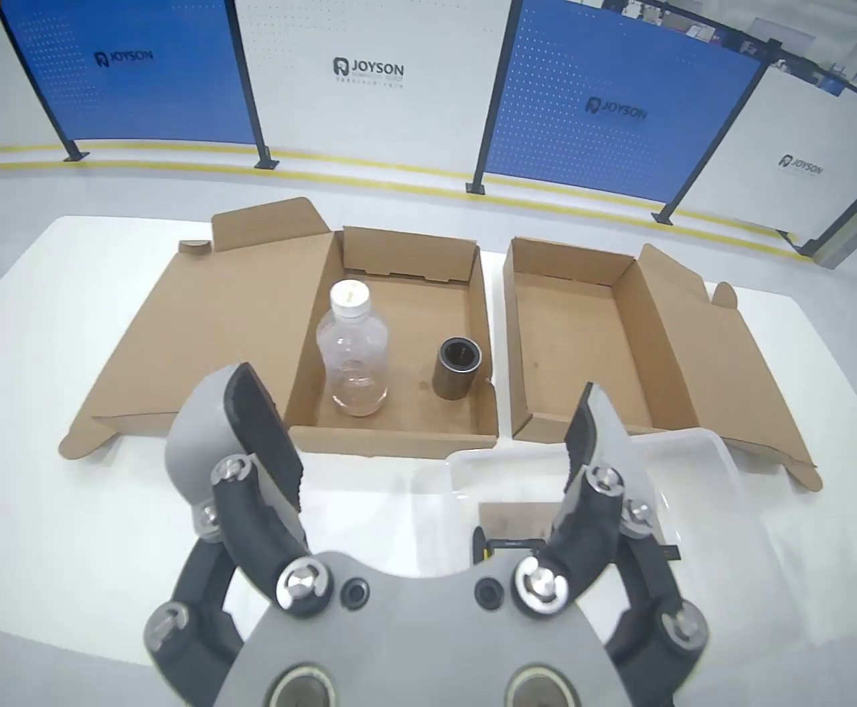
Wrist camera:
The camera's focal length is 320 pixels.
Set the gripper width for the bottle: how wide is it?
6.0 cm.
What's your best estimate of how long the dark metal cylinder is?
8.0 cm.
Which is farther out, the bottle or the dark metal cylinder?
The dark metal cylinder.
